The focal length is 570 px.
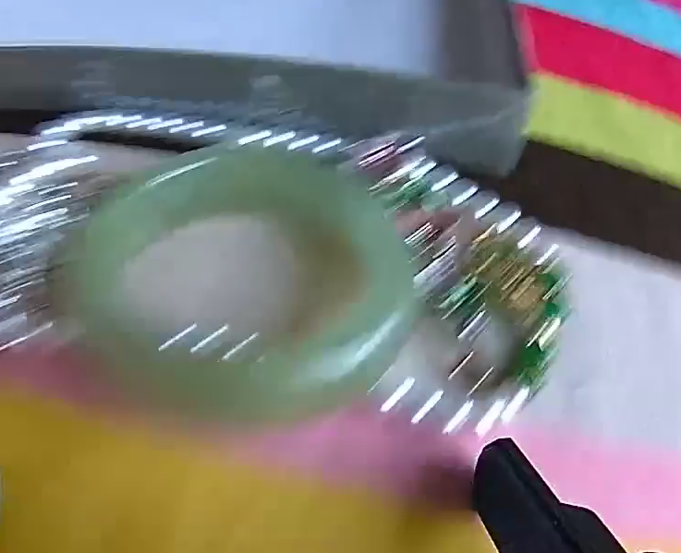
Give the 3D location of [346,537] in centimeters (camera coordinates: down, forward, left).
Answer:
(5.3, 10.8, -0.3)

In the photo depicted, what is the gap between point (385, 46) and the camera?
0.677ft

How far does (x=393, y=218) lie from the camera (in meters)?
0.138

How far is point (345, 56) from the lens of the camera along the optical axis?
0.200 metres

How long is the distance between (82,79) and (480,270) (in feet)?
0.433

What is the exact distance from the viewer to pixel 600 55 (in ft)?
0.777

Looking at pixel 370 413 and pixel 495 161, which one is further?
pixel 495 161

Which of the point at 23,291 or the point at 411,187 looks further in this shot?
the point at 411,187

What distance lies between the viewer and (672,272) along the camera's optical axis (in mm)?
164

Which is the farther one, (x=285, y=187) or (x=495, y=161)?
(x=495, y=161)

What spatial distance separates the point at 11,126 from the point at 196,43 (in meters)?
0.076

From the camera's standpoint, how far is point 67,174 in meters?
0.155

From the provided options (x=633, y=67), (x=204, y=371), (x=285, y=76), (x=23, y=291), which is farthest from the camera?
(x=633, y=67)

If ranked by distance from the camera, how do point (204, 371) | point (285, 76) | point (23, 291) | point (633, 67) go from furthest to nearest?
point (633, 67)
point (285, 76)
point (23, 291)
point (204, 371)

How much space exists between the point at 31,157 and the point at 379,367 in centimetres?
12.6

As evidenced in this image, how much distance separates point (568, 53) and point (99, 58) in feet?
0.650

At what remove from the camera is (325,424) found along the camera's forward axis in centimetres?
12.3

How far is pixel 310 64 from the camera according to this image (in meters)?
0.152

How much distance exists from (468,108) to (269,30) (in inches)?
3.75

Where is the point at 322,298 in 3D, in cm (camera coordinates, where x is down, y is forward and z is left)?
(0.5, 13.6, 0.4)

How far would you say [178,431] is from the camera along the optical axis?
0.387 feet

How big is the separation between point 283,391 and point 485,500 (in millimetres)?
47

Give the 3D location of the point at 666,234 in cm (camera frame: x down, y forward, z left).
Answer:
(-1.5, 17.3, -11.3)
